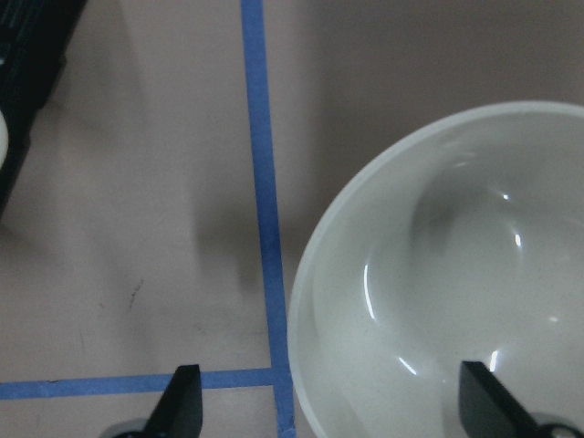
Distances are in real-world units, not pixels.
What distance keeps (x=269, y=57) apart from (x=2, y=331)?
192 millimetres

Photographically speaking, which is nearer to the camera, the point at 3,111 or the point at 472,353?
the point at 3,111

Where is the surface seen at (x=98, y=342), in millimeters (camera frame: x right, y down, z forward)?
(-101, 63, 218)

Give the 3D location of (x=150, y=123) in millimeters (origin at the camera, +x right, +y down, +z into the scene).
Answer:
(-68, -45, 198)

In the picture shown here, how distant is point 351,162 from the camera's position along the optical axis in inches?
7.92

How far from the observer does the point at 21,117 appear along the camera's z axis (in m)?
0.18

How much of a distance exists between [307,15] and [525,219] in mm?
139

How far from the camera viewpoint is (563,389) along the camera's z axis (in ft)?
0.70

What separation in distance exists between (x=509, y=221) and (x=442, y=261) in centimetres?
3.7

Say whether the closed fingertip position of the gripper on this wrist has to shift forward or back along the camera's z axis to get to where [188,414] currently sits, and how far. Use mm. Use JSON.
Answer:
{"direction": "back", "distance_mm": 31}

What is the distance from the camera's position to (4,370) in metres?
0.22

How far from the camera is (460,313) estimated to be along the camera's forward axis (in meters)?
0.21

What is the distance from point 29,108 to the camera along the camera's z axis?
18.3cm

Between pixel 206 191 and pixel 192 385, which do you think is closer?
pixel 192 385

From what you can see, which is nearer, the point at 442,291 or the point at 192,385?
the point at 192,385

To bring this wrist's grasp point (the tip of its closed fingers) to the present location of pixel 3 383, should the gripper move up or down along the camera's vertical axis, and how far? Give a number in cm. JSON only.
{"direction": "down", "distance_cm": 2.8}

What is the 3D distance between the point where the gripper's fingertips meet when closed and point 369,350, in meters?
0.05

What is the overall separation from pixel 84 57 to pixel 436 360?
0.22 metres

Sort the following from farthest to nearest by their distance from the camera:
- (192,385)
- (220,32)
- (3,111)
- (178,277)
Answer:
(178,277) → (220,32) → (3,111) → (192,385)

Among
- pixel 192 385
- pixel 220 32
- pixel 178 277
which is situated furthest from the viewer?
pixel 178 277

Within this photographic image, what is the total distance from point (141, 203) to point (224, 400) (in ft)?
0.37

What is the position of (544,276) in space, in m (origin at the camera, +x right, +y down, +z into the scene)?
(0.122, 0.027, 0.206)

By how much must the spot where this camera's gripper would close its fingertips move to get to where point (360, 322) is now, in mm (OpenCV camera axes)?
(20, -8, 45)

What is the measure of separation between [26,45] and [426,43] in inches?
6.65

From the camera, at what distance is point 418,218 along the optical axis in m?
0.20

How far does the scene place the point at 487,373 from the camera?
0.436 feet

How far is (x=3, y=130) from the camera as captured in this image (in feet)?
0.53
